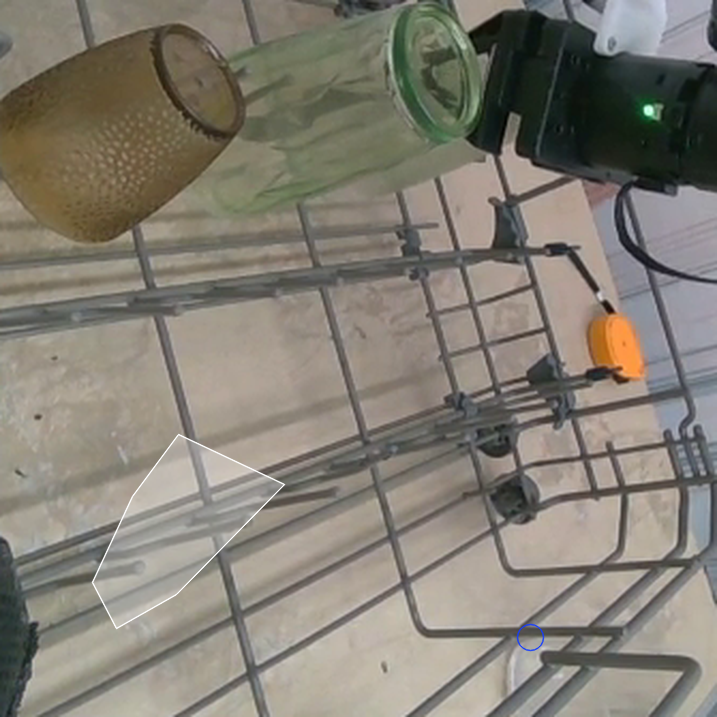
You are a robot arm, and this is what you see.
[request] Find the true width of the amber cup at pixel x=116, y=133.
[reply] 66 millimeters
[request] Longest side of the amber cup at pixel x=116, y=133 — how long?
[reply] 99 millimeters
